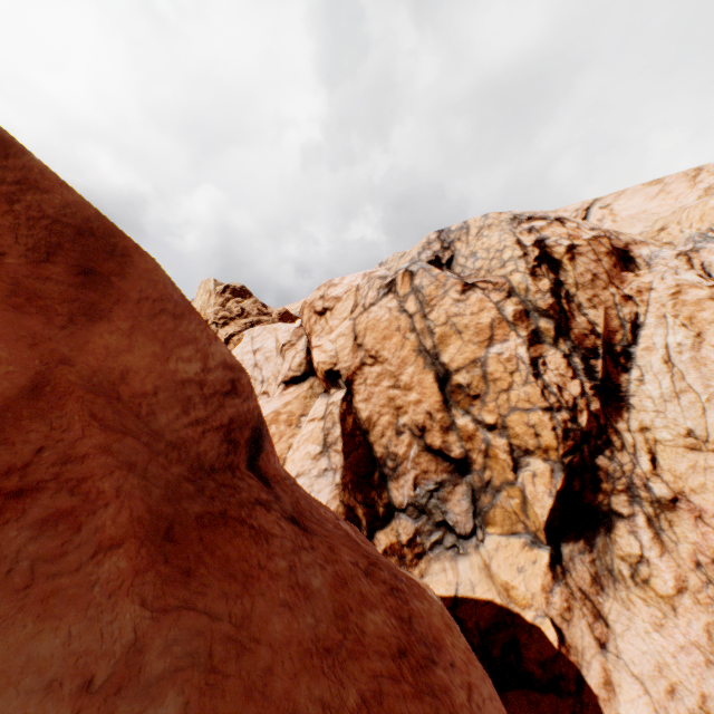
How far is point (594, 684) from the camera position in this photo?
11.3 metres

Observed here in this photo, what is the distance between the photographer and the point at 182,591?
5.61 feet

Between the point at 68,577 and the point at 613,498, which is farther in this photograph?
the point at 613,498

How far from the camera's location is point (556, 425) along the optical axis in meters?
15.3

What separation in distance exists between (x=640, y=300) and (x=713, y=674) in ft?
50.2

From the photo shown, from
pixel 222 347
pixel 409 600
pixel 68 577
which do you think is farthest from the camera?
pixel 409 600

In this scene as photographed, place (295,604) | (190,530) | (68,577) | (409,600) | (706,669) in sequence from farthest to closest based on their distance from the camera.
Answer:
(706,669), (409,600), (295,604), (190,530), (68,577)

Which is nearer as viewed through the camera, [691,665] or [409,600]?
[409,600]

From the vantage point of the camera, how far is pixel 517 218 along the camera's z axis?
66.9ft

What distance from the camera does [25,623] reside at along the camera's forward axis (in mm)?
1232

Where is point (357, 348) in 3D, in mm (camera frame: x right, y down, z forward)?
(33, -497, 21188)

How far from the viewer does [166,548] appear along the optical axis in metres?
1.79

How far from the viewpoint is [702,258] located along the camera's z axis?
20.5 meters

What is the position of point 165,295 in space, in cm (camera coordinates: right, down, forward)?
(-120, -39, 224)

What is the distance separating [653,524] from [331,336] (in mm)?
17750

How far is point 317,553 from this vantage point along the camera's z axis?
2902mm

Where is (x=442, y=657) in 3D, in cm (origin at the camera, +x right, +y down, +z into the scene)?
(70, 248, 294)

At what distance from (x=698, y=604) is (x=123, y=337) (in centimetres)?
1932

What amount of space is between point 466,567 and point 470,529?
5.69 feet

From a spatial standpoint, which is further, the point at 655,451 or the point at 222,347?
the point at 655,451

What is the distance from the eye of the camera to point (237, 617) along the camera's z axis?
1.83 meters

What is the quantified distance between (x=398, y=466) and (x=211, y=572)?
1823cm

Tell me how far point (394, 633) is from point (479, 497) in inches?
643
